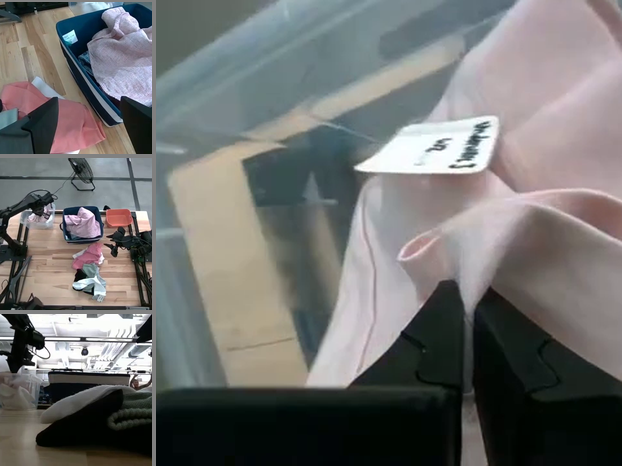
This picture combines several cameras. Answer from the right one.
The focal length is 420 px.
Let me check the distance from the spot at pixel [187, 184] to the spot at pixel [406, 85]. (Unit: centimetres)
22 centimetres or so.

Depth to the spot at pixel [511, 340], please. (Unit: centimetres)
Depth: 7 centimetres.

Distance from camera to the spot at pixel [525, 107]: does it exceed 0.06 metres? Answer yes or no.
yes

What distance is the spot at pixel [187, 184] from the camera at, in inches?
Roughly 15 inches.

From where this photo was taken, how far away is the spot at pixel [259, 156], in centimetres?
Roughly 33 centimetres.

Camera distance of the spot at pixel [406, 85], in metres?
Maybe 0.27 metres.

